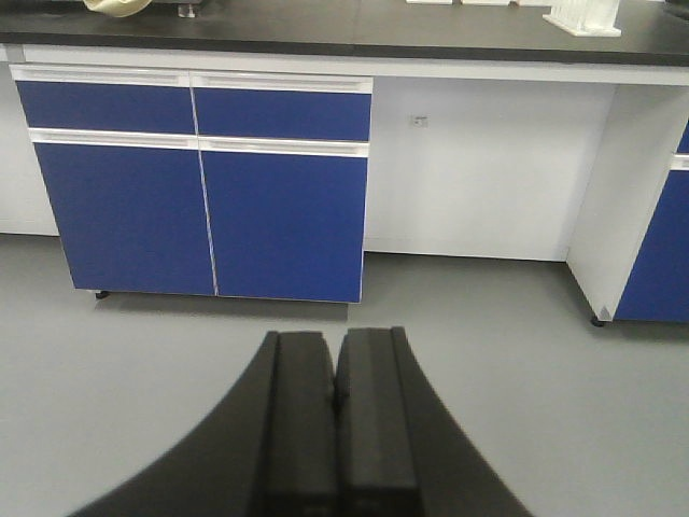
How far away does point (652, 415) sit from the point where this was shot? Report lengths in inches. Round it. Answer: About 48 in.
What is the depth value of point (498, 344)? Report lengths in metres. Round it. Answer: About 1.41 m.
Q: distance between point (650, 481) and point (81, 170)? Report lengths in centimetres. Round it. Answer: About 140 cm.
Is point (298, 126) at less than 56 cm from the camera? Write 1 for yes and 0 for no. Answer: 0
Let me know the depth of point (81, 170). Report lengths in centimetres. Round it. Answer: About 126 cm.
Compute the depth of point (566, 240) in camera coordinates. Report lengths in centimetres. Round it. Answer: About 167 cm.
